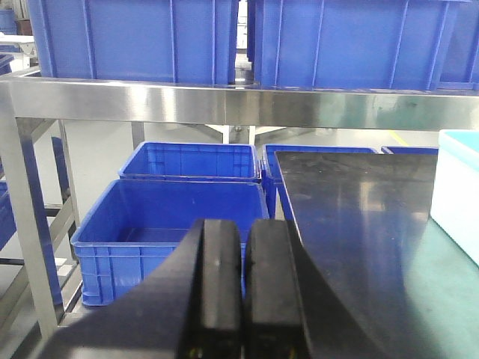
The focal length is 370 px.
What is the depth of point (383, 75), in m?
0.65
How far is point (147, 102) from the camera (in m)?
0.60
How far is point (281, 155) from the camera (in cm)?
62.9
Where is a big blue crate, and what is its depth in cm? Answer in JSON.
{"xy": [137, 224], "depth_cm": 108.4}
